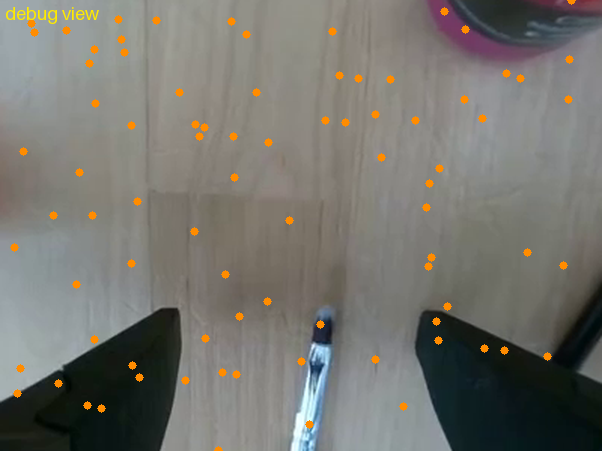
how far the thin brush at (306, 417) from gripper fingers ~0.9 inches
